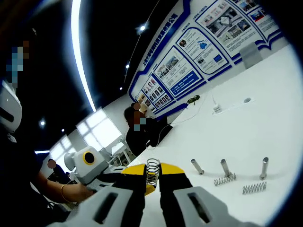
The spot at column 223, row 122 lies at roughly 0.3 m from the camera.
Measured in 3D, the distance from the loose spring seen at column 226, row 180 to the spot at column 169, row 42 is 2.7 m.
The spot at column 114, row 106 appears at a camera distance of 4.7 m.
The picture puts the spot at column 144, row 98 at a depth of 4.3 m.
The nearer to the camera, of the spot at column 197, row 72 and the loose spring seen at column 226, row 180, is the loose spring seen at column 226, row 180.
